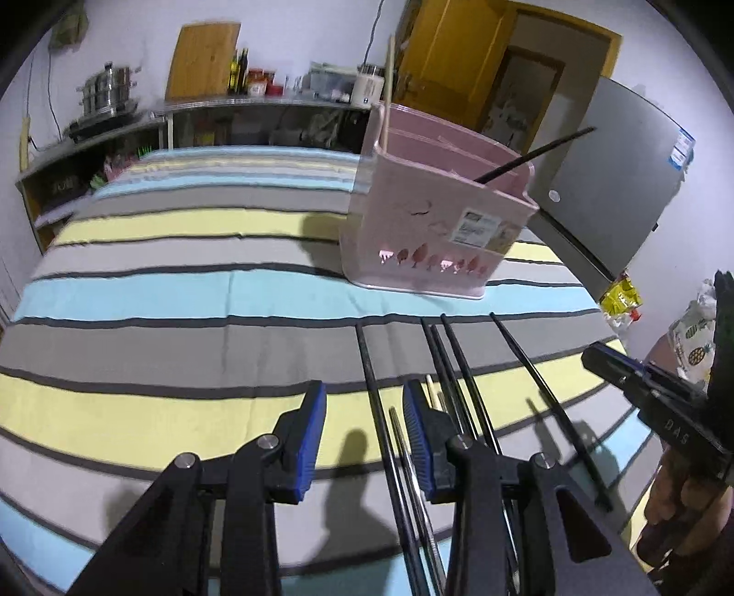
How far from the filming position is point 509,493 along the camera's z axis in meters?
0.06

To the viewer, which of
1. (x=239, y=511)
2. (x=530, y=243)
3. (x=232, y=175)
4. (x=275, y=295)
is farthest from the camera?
(x=530, y=243)

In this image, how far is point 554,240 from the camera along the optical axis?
0.99m

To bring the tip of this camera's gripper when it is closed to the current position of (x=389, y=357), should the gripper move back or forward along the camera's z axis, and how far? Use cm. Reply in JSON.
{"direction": "forward", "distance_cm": 6.1}

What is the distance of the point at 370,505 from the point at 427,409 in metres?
0.07

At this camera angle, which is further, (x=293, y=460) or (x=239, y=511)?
(x=293, y=460)

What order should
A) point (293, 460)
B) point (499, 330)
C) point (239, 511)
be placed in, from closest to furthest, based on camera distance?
point (239, 511), point (293, 460), point (499, 330)

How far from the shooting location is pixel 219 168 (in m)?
0.33

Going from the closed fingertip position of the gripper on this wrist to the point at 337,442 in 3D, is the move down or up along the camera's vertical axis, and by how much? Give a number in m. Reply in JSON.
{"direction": "down", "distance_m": 0.035}

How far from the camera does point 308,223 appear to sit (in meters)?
0.27

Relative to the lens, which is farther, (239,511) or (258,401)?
(258,401)

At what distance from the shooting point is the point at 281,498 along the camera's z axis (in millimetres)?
64

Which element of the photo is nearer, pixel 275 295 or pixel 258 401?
pixel 258 401

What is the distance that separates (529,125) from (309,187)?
4123 mm

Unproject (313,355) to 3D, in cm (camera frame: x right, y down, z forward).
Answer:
(-3.2, 2.6, 17.7)

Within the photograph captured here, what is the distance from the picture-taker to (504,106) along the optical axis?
261.8 centimetres

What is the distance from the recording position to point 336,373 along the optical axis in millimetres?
173

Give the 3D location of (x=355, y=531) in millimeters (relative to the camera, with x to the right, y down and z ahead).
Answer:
(-4, 110, 113)

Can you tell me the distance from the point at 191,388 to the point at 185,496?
0.340ft

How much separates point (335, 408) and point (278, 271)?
120 mm

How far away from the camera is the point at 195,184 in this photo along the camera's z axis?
279 millimetres

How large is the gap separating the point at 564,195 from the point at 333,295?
1210 mm

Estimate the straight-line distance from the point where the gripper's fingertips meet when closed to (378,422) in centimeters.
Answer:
4.0

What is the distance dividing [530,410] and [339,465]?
0.16 metres

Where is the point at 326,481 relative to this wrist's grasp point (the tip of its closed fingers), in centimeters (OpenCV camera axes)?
(-1.9, 5.2, -0.2)

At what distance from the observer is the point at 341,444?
144 millimetres

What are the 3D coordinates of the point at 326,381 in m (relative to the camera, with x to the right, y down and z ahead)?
(-0.022, 0.040, 0.168)
